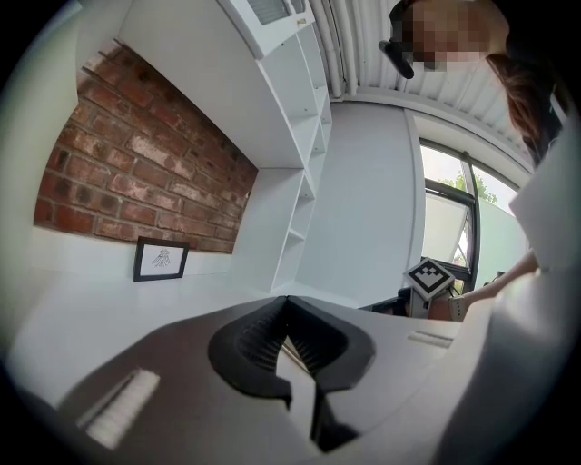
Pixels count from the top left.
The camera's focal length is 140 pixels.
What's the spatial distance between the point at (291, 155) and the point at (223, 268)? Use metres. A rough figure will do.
It's about 0.53 metres.
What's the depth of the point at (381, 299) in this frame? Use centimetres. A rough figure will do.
Somewhere near 82 centimetres.
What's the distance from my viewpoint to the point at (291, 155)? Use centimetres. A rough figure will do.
Roughly 47 centimetres from the viewpoint.
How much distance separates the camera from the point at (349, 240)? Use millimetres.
981 millimetres from the camera.
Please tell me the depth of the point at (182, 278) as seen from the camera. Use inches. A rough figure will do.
Estimated at 14 inches.
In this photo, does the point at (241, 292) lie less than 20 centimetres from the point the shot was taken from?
no
